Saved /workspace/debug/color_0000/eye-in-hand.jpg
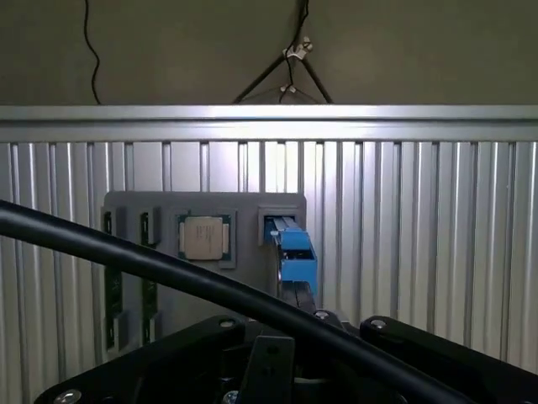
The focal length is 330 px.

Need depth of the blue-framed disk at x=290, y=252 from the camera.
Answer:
18.4 centimetres
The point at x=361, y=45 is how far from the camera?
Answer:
119.9 centimetres
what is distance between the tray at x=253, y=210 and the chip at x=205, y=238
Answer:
5.5 centimetres
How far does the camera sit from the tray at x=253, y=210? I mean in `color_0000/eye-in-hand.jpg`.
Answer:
33.4 centimetres
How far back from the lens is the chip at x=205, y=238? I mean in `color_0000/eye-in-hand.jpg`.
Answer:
32.2 centimetres
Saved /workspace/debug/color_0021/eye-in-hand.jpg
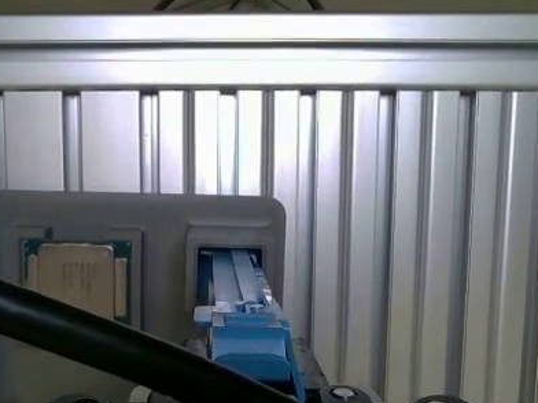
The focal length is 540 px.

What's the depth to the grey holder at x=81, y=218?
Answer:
25.9 centimetres
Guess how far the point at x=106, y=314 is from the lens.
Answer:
25.2 centimetres
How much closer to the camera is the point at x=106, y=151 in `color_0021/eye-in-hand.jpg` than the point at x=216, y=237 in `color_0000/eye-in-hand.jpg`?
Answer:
5.5 centimetres
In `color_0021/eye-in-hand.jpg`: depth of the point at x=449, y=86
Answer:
28.5 centimetres
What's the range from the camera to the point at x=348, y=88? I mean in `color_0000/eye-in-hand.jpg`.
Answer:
119.8 centimetres
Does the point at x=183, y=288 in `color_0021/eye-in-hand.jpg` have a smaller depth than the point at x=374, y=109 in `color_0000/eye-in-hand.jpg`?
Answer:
Yes
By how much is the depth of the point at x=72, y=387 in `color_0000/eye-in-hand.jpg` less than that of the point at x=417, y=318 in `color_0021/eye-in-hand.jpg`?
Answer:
21.7 centimetres
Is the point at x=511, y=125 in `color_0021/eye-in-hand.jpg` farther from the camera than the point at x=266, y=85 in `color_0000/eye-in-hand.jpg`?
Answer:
No
